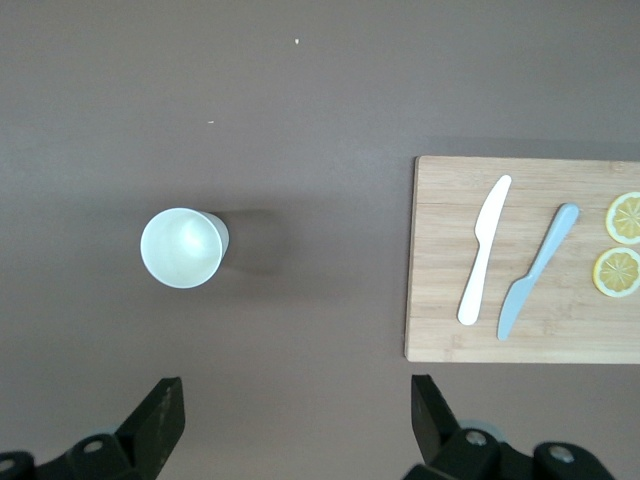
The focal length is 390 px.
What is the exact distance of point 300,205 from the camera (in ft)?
1.434

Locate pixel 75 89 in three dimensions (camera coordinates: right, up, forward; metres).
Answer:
(-0.267, 0.165, 0.415)

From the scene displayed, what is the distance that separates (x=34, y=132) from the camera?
42.0 cm

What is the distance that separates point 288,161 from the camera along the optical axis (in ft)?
1.411

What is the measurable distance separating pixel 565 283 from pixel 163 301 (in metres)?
0.467

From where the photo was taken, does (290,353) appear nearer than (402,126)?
No

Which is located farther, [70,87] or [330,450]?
[330,450]

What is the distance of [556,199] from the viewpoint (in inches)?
16.98

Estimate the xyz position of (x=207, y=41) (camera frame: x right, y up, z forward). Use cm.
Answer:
(-12.3, 21.4, 41.1)

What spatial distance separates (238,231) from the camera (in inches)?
17.31

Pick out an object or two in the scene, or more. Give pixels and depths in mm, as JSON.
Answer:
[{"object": "wooden cutting board", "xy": [520, 330], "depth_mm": 452}]

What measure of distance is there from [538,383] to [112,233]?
0.538m

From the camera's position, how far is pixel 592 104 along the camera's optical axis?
0.427 metres

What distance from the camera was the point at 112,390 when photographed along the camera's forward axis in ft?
1.514

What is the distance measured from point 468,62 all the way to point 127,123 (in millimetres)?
378

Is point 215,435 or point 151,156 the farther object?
point 215,435

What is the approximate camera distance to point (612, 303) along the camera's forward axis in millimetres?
450

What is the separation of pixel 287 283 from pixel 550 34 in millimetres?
399
